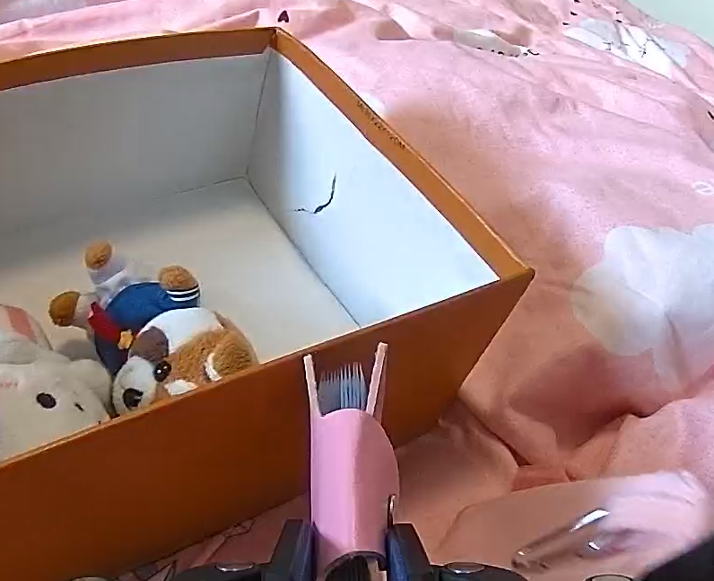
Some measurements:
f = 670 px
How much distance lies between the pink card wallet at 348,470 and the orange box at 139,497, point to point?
about 0.091 metres
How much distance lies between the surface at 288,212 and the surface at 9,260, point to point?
about 0.167 metres
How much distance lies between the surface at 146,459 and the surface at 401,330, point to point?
about 0.096 metres
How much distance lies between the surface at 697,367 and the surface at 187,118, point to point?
about 0.320 metres
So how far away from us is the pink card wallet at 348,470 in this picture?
about 0.147 metres
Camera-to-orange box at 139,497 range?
about 0.201 metres
